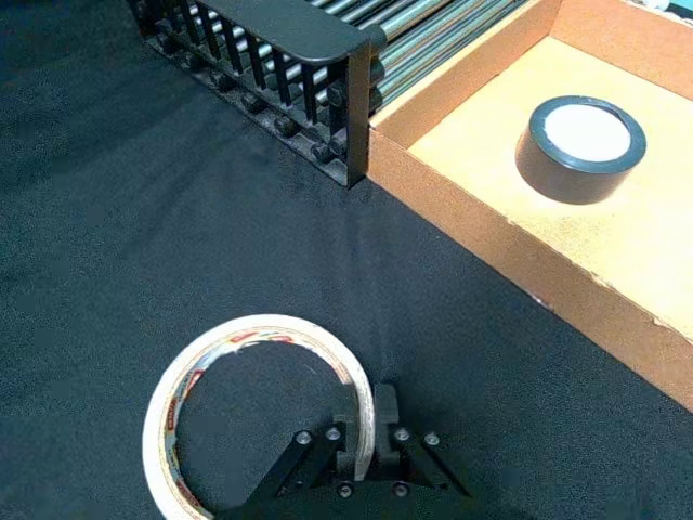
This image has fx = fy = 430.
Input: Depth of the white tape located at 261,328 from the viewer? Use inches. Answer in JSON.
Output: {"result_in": 8}
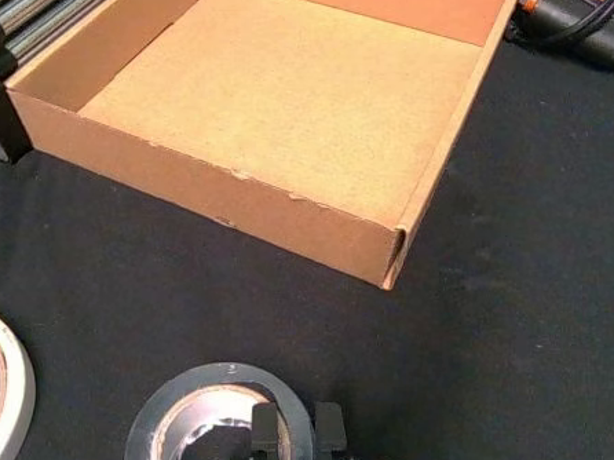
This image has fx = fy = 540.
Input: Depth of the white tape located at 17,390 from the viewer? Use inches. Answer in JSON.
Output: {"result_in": 7}
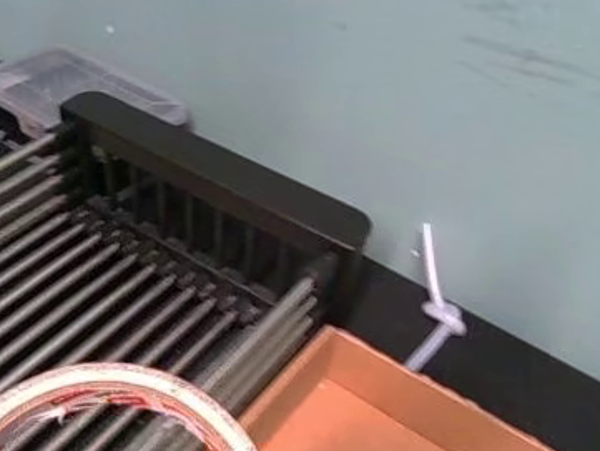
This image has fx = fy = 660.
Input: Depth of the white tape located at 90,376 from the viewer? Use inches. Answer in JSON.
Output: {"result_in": 7}
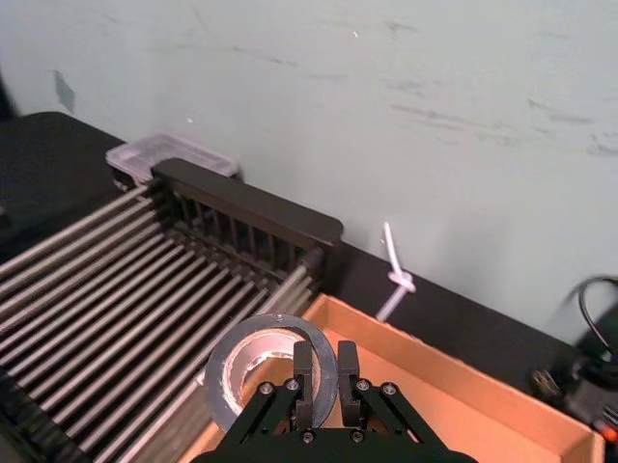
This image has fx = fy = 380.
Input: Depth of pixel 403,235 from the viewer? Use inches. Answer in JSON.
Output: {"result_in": 15}
